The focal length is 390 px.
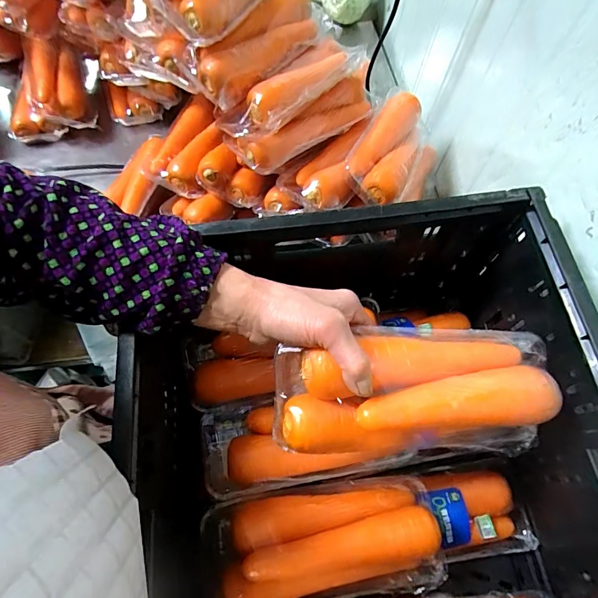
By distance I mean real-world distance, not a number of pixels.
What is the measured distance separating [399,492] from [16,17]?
0.82 meters

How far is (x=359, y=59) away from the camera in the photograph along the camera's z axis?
562 millimetres

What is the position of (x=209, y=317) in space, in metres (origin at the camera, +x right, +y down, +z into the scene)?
(-0.069, 0.015, 0.300)

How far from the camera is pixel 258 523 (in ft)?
1.22

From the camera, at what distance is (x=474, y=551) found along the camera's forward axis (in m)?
0.42

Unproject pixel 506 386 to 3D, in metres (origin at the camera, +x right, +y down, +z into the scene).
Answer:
(0.157, 0.066, 0.297)

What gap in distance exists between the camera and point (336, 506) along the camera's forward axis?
39.5 cm

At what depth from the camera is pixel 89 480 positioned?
9.16 inches

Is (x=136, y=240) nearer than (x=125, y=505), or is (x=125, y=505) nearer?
(x=125, y=505)

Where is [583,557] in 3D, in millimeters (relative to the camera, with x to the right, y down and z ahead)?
(289, 262, 397)

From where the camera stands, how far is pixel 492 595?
402 millimetres

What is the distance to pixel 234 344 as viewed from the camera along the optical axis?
0.44m

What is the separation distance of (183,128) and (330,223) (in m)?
0.36

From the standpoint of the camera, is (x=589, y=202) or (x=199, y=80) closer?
(x=589, y=202)

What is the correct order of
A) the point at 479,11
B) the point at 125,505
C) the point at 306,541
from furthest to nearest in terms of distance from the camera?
the point at 479,11 → the point at 306,541 → the point at 125,505

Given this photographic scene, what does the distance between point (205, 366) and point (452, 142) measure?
0.53 m

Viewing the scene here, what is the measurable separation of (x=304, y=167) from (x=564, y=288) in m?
0.33

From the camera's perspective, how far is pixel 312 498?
40.1 centimetres

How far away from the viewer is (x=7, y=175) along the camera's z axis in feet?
0.94

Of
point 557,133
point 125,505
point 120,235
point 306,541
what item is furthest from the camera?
point 557,133

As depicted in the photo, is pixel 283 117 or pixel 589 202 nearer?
pixel 589 202

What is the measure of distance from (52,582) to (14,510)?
3.4 centimetres

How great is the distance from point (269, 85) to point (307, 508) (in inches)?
18.72
